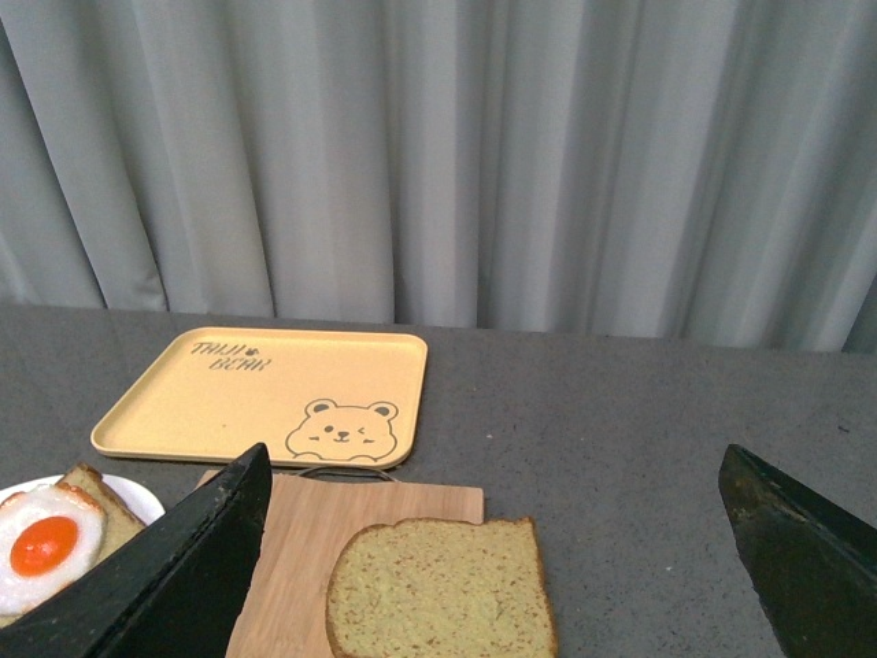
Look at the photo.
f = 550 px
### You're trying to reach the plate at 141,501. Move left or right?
Left.

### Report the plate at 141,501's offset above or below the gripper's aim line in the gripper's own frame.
Down 25.2 centimeters.

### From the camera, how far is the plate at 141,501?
42.0 centimeters.

